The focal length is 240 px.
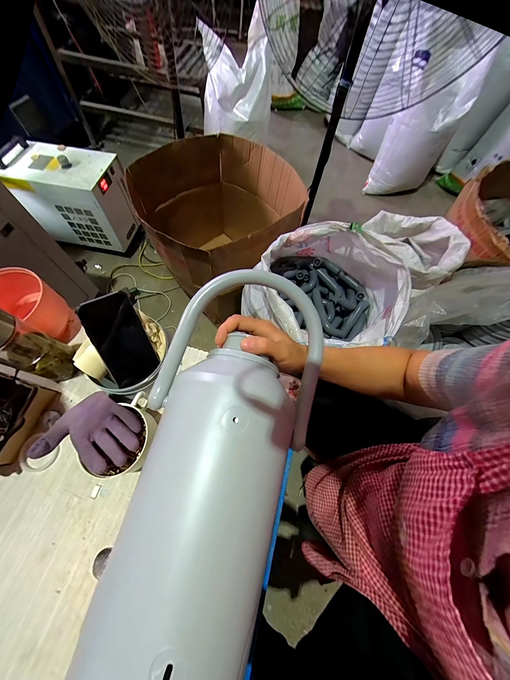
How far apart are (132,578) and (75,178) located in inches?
58.80

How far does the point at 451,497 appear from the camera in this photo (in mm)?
245

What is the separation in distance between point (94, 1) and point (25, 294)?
1.907 m

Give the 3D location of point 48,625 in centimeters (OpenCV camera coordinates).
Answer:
(-29.8, 40.9, 34.3)

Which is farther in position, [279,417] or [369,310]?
[369,310]

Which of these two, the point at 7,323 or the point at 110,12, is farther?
the point at 110,12

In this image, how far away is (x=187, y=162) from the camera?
1108 millimetres

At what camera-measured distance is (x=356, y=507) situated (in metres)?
0.486

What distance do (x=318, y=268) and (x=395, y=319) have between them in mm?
323

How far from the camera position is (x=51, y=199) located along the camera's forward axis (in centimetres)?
111.0

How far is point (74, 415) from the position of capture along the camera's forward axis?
1.247 ft

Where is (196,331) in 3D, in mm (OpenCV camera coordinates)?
(-319, -50, 1262)

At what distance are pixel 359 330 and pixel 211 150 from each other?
103.5cm

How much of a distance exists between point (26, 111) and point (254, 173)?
1614mm

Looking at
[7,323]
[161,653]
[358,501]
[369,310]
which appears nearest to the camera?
[161,653]

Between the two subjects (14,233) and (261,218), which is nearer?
(14,233)

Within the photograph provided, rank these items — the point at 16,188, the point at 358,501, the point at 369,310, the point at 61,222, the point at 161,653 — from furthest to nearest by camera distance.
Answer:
the point at 61,222, the point at 16,188, the point at 369,310, the point at 358,501, the point at 161,653

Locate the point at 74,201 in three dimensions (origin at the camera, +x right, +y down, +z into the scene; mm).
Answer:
(-877, -673, 1103)

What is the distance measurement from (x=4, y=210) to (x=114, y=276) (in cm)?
63.1

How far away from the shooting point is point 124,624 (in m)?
0.187

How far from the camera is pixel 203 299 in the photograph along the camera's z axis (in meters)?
0.310

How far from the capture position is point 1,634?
0.337 meters

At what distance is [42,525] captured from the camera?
383 millimetres
